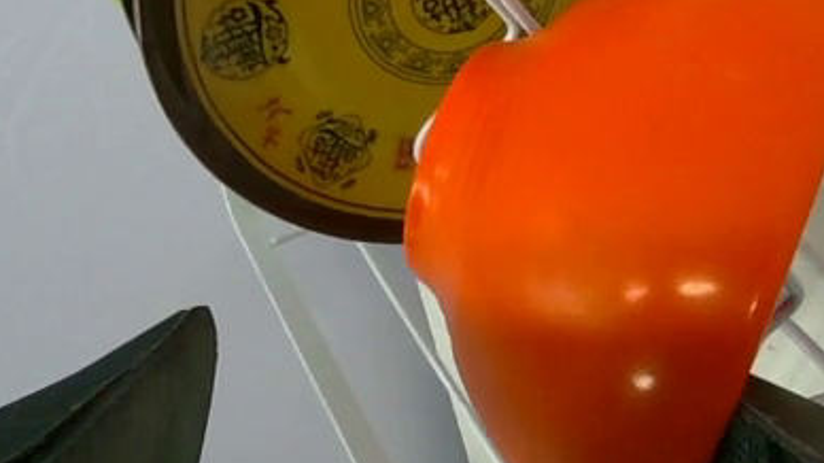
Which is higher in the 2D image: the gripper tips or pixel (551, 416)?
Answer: the gripper tips
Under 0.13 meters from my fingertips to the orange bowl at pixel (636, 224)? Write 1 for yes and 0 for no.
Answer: 1
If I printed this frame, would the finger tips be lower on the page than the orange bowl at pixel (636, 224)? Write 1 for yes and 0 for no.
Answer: 1
